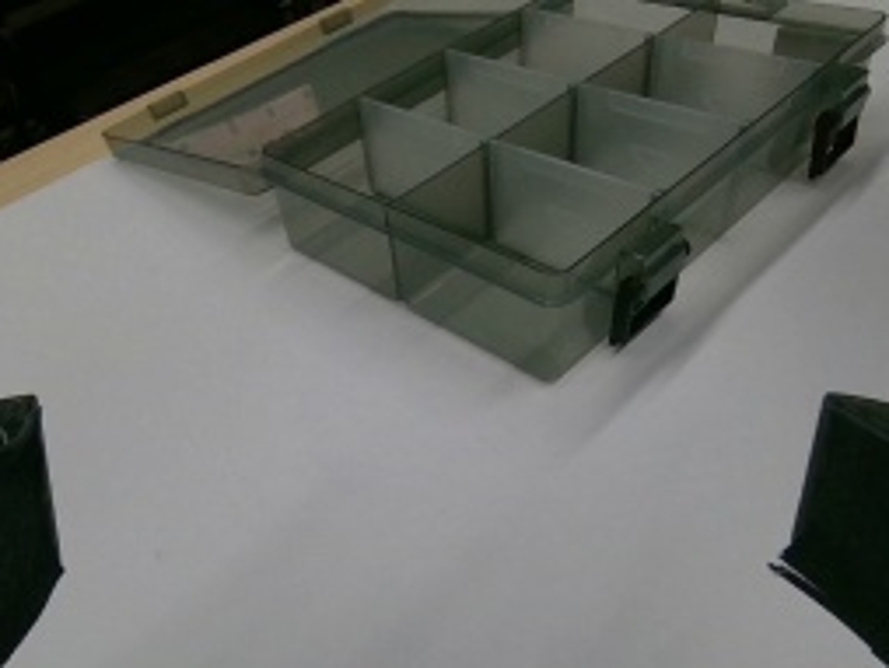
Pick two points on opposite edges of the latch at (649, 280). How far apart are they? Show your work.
Actual size ≈ 3.6 cm
Edges: (624, 346), (671, 225)
Size in the image = √((671 − 624)² + (346 − 225)²) = 130 px
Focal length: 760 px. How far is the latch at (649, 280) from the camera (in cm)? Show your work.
Depth = focal length × actual size ÷ size in the image = 760 × 3.6 ÷ 130 = 21.0 cm
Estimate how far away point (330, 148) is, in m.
0.286
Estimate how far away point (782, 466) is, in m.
0.196
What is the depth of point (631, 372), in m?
0.226
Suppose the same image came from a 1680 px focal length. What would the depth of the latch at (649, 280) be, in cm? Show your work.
Depth = focal length × actual size ÷ size in the image = 1680 × 3.6 ÷ 130 = 46.5 cm
